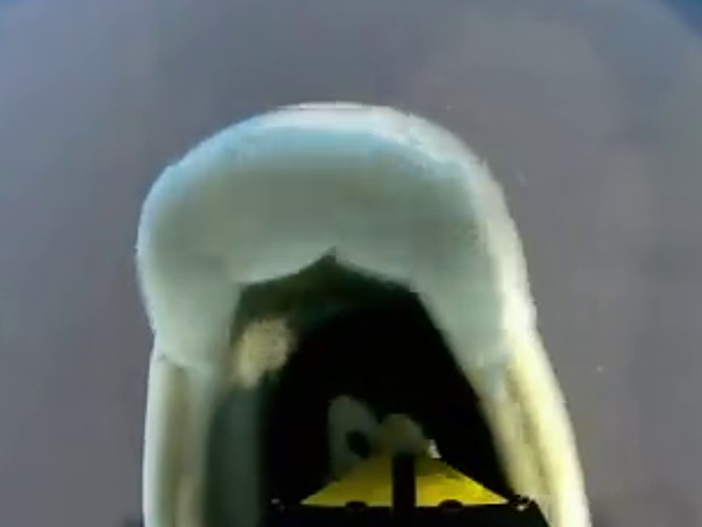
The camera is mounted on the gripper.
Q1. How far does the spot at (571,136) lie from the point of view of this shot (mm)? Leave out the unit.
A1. 189

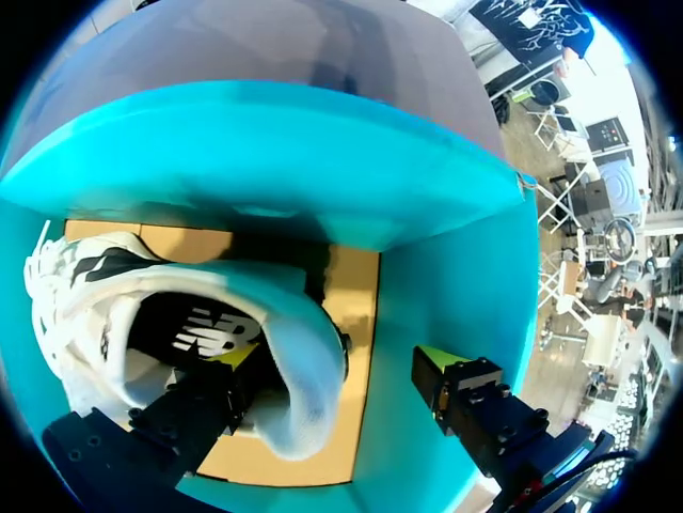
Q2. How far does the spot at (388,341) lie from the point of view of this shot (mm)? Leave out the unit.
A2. 160

